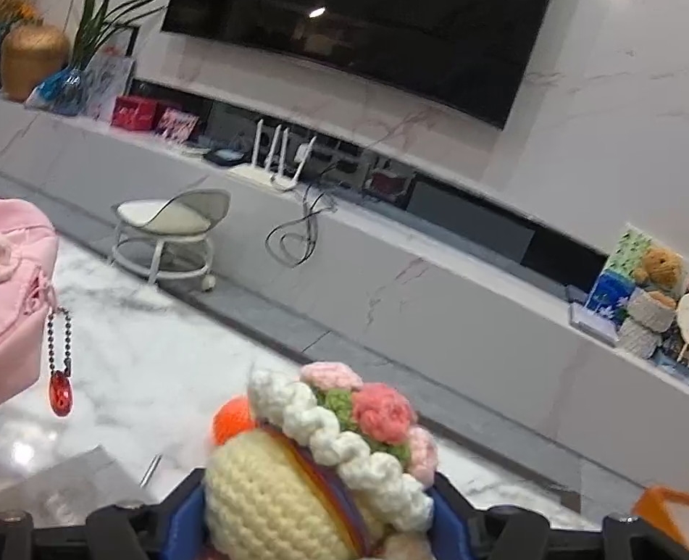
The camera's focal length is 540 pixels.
(1) What is the depth value of the grey box at (67, 491), in meters? Tell me briefly.
Solution: Looking through the camera, the grey box at (67, 491) is about 0.23 m away.
(2) What is the depth value of the point at (409, 216), in meters? Tell me briefly.
Solution: Looking through the camera, the point at (409, 216) is about 1.64 m away.
(3) What is the depth value of the point at (149, 353), in meters? Tell me briefly.
Solution: Looking through the camera, the point at (149, 353) is about 0.41 m away.
(4) What is the depth value of the point at (125, 309), in meters? Tell me briefly.
Solution: Looking through the camera, the point at (125, 309) is about 0.47 m away.
(5) What is the depth value of the point at (587, 507), in meters? Tell me briefly.
Solution: Looking through the camera, the point at (587, 507) is about 1.09 m away.
(6) What is the depth value of the point at (473, 20), in meters? Tell me briefly.
Solution: Looking through the camera, the point at (473, 20) is about 1.34 m away.
